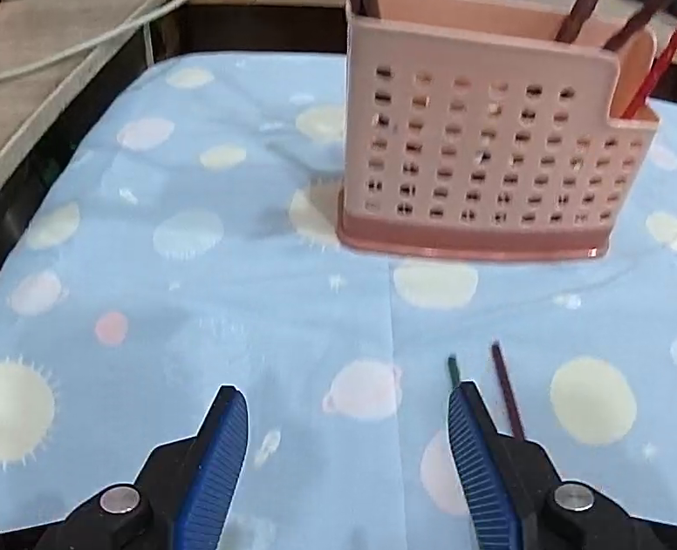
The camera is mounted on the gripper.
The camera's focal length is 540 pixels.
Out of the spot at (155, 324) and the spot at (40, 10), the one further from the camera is the spot at (40, 10).
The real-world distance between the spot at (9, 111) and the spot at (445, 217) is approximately 31.5cm.
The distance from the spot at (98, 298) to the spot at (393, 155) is 18.9cm.
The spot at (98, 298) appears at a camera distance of 29.5cm.
